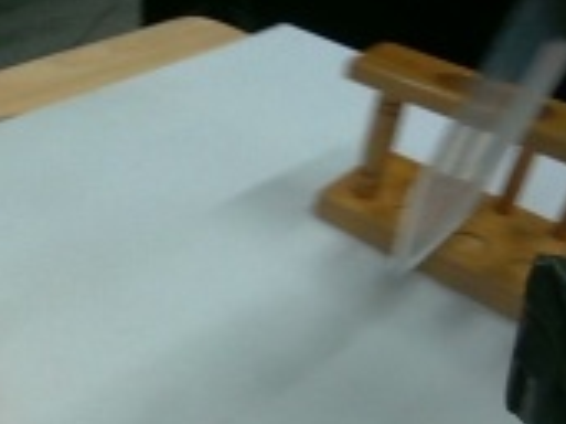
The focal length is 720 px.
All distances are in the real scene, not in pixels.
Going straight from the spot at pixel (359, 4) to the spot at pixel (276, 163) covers 34.7 in.
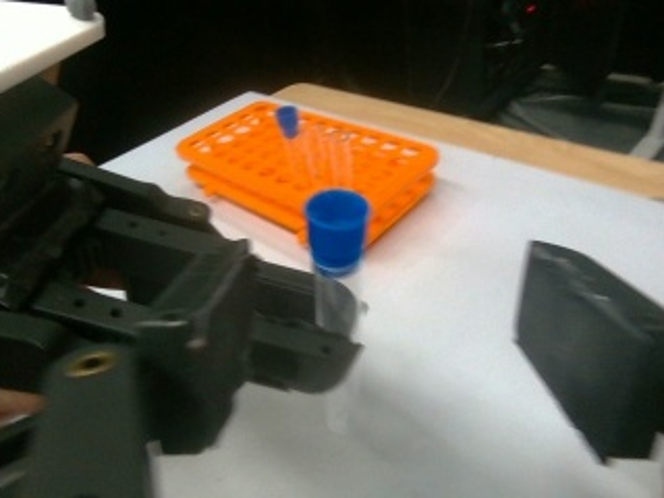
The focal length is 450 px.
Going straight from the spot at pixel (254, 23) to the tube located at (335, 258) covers 59.5 in.
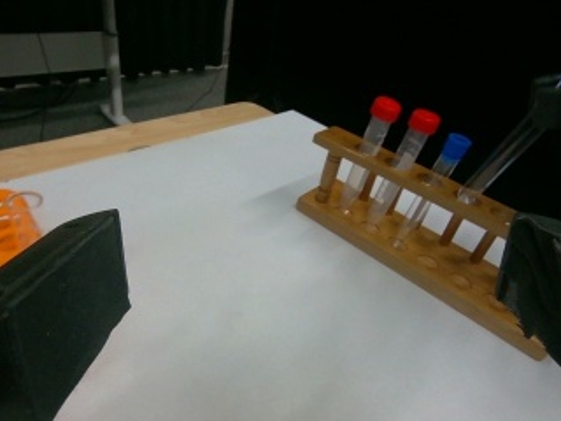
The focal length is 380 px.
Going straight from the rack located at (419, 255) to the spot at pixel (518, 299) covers 10.8 in.
